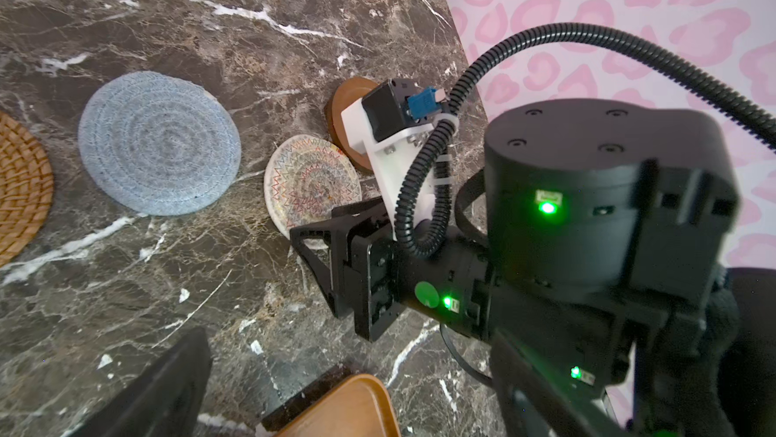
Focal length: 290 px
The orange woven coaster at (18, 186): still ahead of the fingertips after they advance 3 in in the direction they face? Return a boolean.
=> True
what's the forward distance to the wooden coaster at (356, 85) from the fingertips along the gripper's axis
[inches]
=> Approx. 11.7 in.
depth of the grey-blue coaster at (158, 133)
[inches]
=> Maybe 8.8 in.
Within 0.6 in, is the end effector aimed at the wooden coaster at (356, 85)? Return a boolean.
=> False
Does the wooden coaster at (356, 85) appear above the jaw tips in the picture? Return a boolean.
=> True.
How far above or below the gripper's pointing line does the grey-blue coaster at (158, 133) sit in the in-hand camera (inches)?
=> Go 0.5 in up.
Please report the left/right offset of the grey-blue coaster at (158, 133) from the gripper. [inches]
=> Estimate: 5.6 in left.
